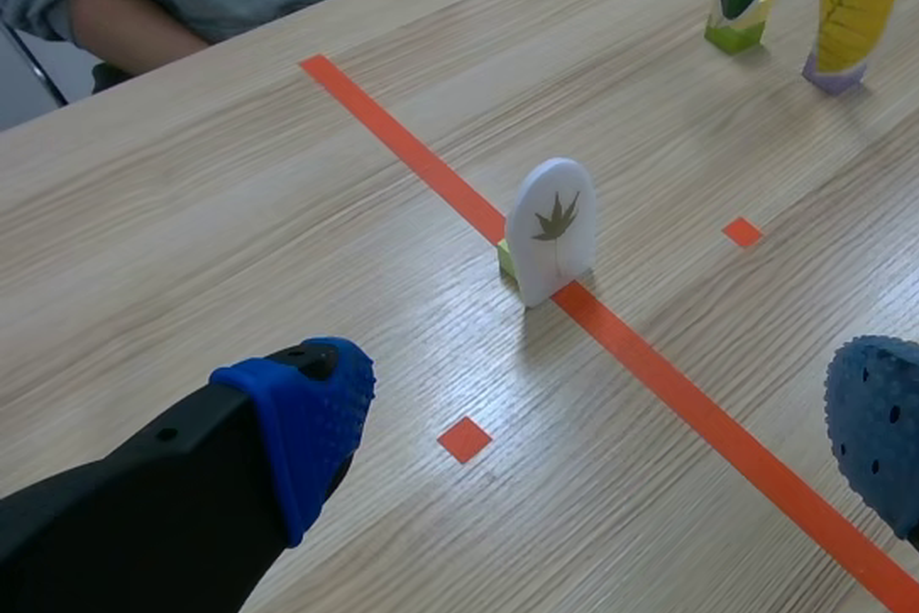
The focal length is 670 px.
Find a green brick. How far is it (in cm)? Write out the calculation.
Position in the image: (731, 39)
Opposite edges: (710, 40), (760, 37)
Size in the image = √((760 − 710)² + (40 − 37)²) = 50 px
True size ≈ 3.9 cm
Distance = focal length × true size ÷ size in the image = 670 × 3.9 ÷ 50 = 52.3 cm
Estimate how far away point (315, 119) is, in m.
0.458
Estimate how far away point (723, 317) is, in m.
0.378
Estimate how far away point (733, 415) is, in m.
0.346
